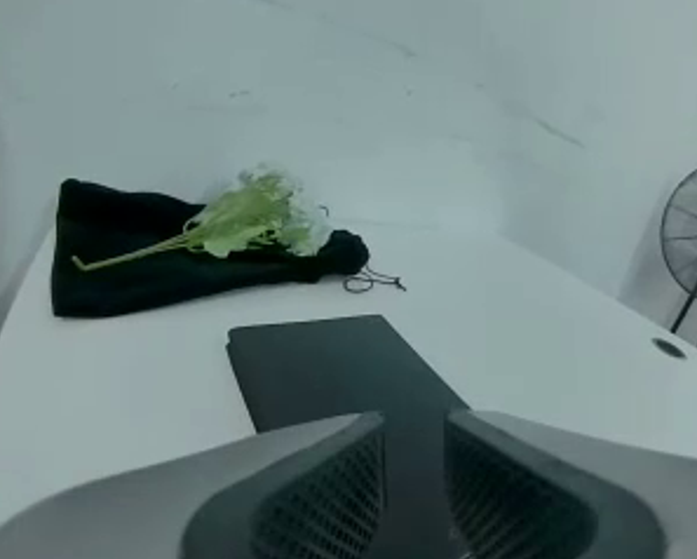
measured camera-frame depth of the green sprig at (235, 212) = 15.1 in
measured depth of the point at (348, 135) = 21.6 in
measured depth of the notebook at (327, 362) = 11.2 in
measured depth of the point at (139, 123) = 16.2 in
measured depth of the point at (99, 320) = 10.4 in
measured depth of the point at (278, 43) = 17.0 in
